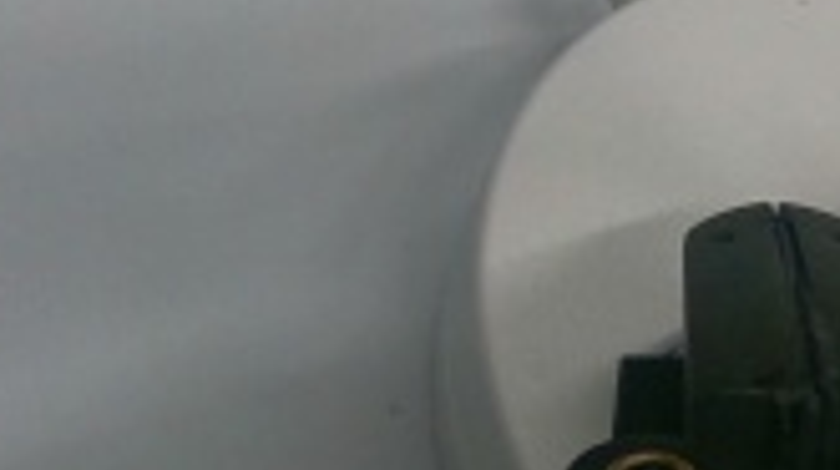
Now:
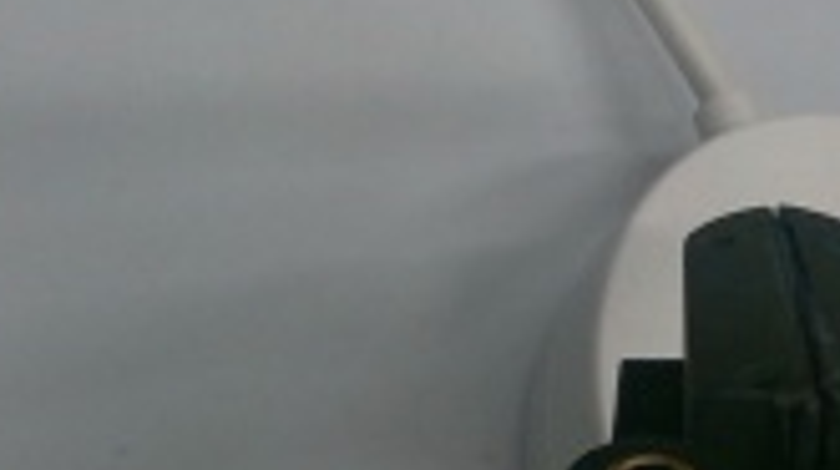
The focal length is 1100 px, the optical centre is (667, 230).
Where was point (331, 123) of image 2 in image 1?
[180, 40]
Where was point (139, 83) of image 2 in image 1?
out of view
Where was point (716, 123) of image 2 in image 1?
out of view
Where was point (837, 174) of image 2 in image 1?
[770, 37]
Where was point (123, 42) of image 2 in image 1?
out of view
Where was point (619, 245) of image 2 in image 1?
[504, 147]
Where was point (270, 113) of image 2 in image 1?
[105, 36]
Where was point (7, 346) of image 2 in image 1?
out of view
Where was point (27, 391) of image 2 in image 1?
out of view
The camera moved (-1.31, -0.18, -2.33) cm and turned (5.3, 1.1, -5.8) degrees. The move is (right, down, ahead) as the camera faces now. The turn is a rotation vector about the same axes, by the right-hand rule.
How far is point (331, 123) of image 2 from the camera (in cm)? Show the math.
In image 1: (180, 40)
Lens distortion: small
Without the rotation = (180, 40) rotated by (-5.3, -1.1, 5.8) degrees = (178, 93)
Disparity in x = 178 − 331 = -153 px
Pixels from centre = 178 − 667 = -489 px
Depth = (focal length × move right − pixels from centre × move ahead) / disparity = (1100 × (-1.31) − (-489) × (-2.33)) / (-153) = (-1441 − 1139.37) / (-153) = -2580.37 / (-153) = 16.9 cm
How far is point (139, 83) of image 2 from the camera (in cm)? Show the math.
In image 1: out of view, so can't triangulate
Depth by eye ≈ 15.9 cm
